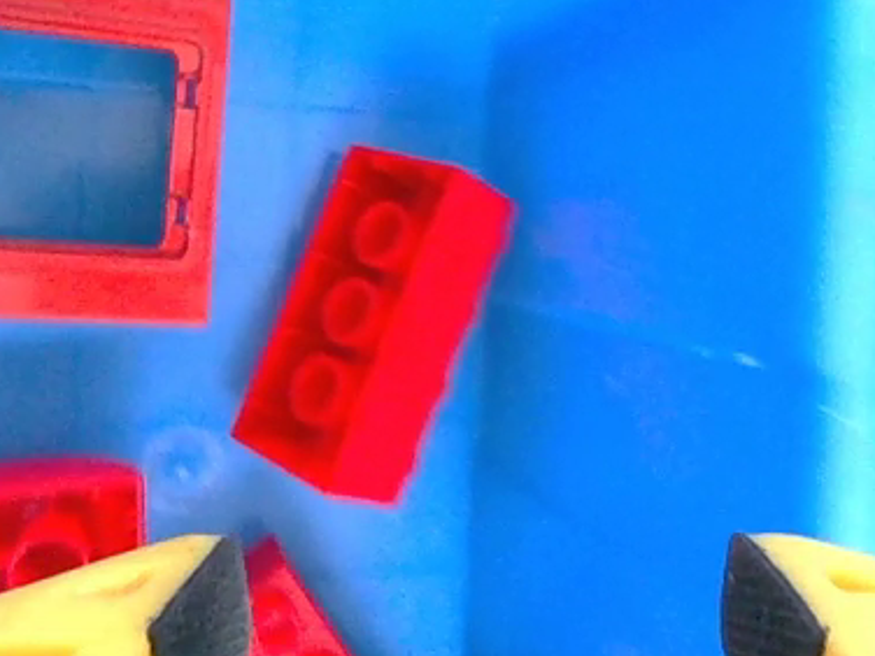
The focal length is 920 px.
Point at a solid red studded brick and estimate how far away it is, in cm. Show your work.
Pixel: (371, 322)
Endpoints: (307, 484), (440, 162)
Size in pixels = √((440 − 307)² + (484 − 162)²) = 348 px
Real size ≈ 6.5 cm
Distance = focal length × real size ÷ size in pixels = 920 × 6.5 ÷ 348 = 17.2 cm
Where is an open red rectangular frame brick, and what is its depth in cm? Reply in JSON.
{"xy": [3, 154], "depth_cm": 17.1}
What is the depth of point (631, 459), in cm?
14.8
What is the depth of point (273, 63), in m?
0.188
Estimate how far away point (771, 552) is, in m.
0.082
